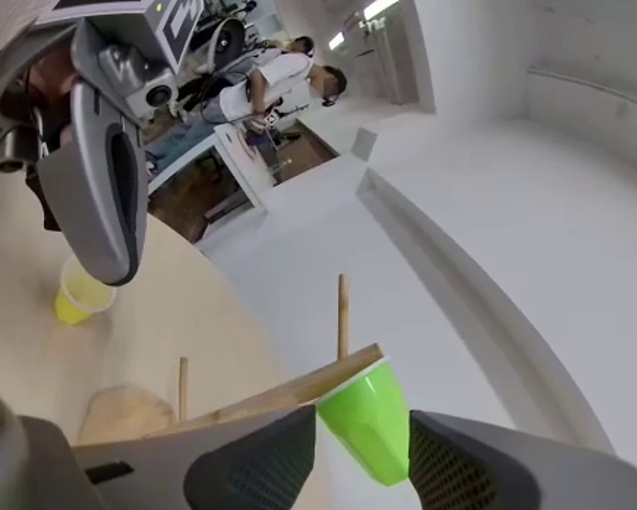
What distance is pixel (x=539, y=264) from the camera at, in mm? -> 502 mm
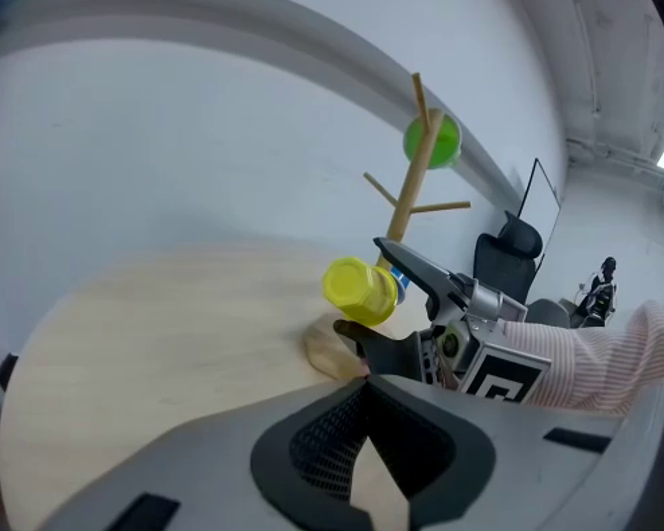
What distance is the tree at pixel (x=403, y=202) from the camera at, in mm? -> 220 mm
